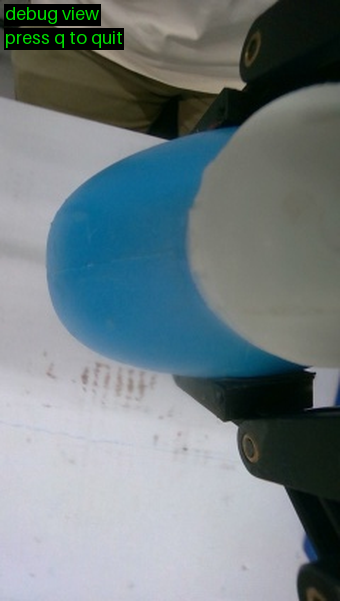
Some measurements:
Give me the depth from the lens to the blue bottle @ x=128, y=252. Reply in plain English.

Roughly 8.4 centimeters.

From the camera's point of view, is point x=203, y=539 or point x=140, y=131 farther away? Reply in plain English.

That's point x=140, y=131.

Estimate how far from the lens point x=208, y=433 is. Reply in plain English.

Maybe 31.2 centimeters.

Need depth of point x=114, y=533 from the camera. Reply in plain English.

31.2 centimeters, roughly.

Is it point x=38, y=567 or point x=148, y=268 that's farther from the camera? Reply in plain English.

That's point x=38, y=567.

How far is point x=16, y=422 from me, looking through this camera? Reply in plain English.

29.8 centimeters or so.

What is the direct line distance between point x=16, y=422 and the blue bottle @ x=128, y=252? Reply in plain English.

My estimate is 28.8 centimeters.

